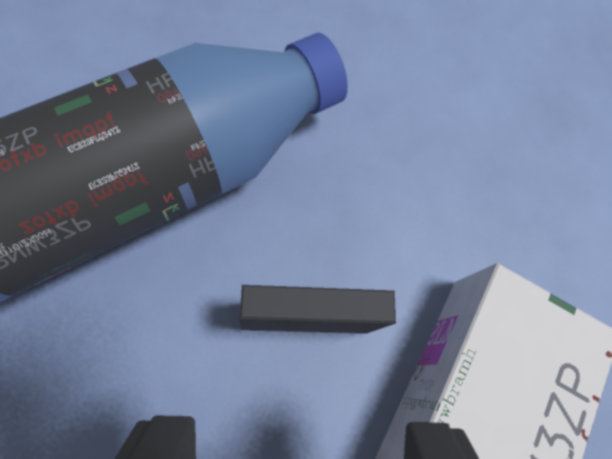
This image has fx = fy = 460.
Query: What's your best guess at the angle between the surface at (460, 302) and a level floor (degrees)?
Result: Roughly 90 degrees
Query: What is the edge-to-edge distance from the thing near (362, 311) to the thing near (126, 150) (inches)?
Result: Roughly 1.5 inches
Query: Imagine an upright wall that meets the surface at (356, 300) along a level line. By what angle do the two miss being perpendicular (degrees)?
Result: Roughly 0 degrees
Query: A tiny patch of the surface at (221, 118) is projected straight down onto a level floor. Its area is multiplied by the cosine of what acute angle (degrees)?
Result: Roughly 32 degrees
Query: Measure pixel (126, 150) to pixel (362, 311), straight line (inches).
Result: Roughly 3.6 inches
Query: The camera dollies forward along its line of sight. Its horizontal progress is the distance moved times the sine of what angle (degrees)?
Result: Roughly 19 degrees
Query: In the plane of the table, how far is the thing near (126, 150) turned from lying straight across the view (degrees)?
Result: Roughly 31 degrees
